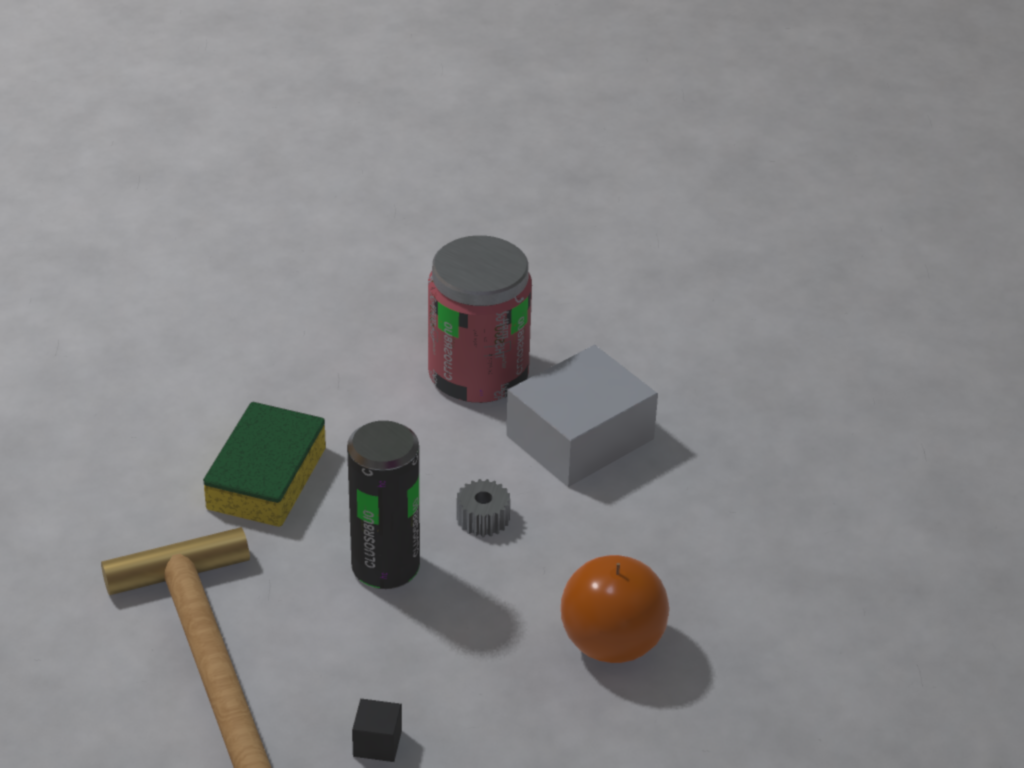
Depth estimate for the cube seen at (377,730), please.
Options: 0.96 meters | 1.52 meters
1.52 meters
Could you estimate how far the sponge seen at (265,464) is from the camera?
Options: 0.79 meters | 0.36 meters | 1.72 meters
1.72 meters
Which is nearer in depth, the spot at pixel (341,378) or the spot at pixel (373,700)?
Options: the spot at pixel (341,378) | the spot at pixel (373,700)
the spot at pixel (373,700)
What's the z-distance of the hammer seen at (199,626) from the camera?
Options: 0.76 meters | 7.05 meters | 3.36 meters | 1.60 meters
1.60 meters
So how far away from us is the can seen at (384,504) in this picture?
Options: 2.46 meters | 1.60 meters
1.60 meters
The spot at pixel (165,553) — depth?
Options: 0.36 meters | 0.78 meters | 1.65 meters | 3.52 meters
1.65 meters
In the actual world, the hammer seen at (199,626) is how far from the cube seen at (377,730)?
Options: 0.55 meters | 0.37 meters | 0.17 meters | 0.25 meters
0.17 meters
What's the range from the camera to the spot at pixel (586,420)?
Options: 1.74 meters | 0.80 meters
1.74 meters
